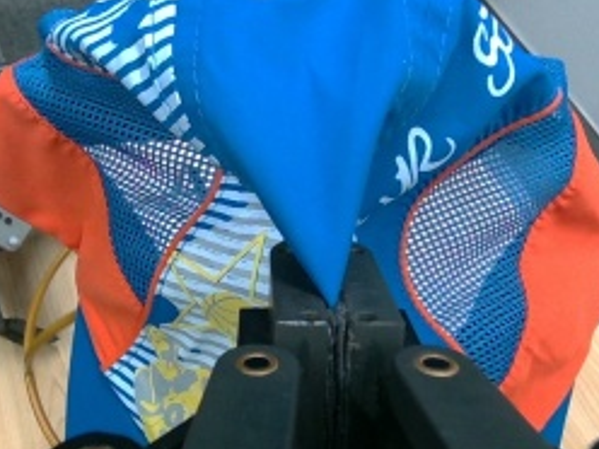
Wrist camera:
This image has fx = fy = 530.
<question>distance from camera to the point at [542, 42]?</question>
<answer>roughly 1533 millimeters</answer>
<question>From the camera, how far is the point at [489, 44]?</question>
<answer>roughly 106 millimeters</answer>
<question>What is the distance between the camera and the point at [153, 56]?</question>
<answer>roughly 95 millimeters</answer>
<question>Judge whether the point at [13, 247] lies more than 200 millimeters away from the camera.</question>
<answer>yes</answer>
